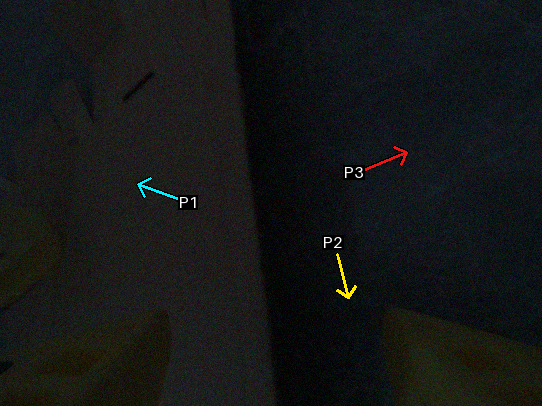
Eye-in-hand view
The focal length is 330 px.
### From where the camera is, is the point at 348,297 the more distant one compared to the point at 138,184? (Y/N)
N.

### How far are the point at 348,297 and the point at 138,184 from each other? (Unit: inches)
Best guess: 5.6 inches.

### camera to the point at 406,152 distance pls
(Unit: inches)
Maybe 4.3 inches.

